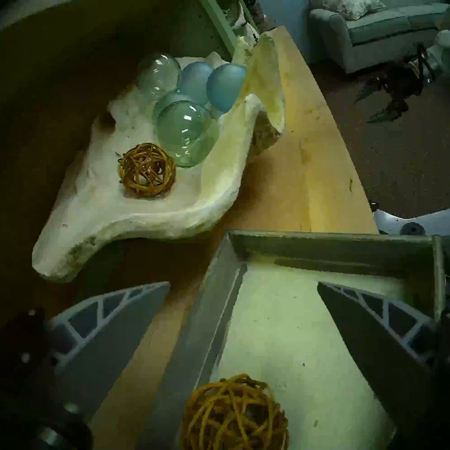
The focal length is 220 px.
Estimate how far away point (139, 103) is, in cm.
42.9
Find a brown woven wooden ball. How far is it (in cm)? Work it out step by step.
Location: (146, 169)
Edges: (125, 152), (169, 189)
Size in the image = sqrt((169 - 125)^2 + (189 - 152)^2) = 57 px
Physical size ≈ 7.8 cm
Depth = focal length * physical size / size in the image = 220 * 7.8 / 57 = 30.1 cm
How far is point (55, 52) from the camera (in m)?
0.25
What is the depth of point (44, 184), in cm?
33.3
